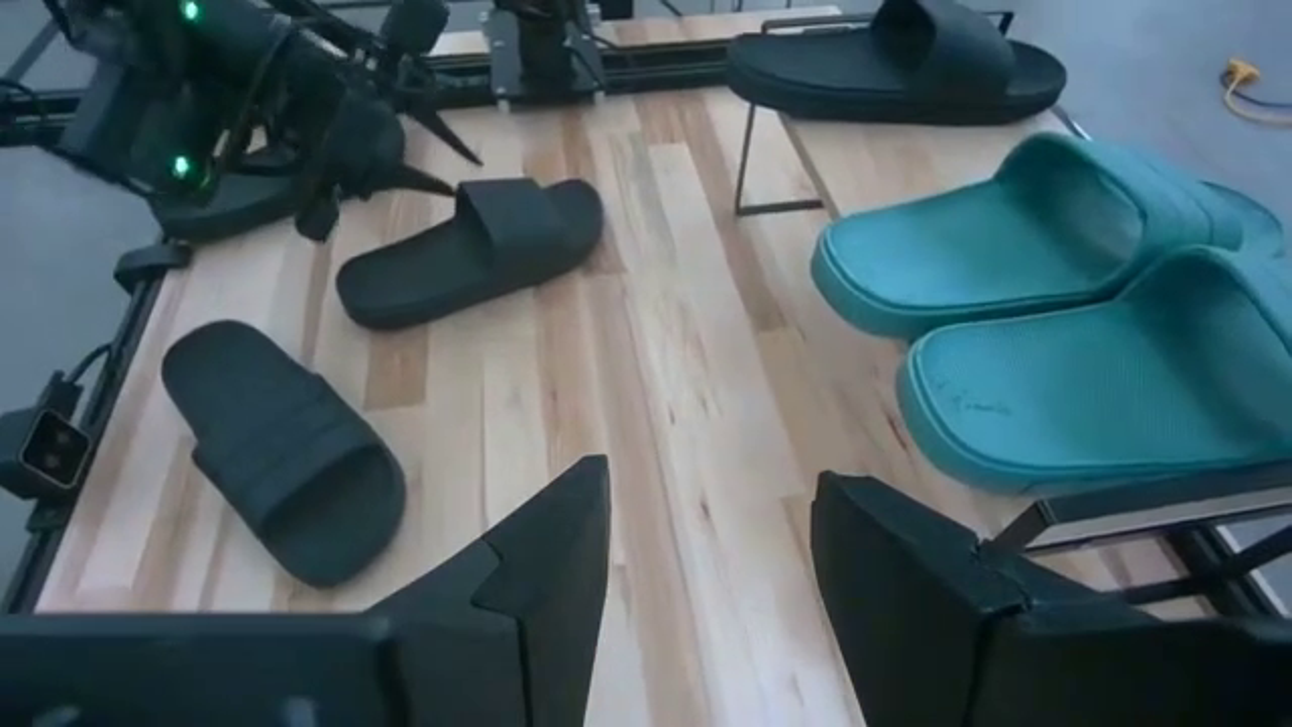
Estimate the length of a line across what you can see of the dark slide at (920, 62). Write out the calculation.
Physical size ~ 23.9 cm
Opposite edges: (729, 62), (1058, 62)
Size in the image = 1058 - 729 = 329 px
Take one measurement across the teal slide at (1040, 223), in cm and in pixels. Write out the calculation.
Physical size ~ 21.2 cm
Opposite edges: (814, 274), (1210, 186)
Size in the image = sqrt((1210 - 814)**2 + (274 - 186)**2) = 406 px
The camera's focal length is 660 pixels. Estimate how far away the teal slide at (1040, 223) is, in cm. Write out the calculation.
Depth = focal length * physical size / size in the image = 660 * 21.2 / 406 = 34.5 cm
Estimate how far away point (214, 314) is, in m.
0.548
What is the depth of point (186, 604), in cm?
40.1
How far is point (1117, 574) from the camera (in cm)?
42.0
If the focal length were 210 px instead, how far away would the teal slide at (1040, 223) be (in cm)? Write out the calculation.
Depth = focal length * physical size / size in the image = 210 * 21.2 / 406 = 11.0 cm
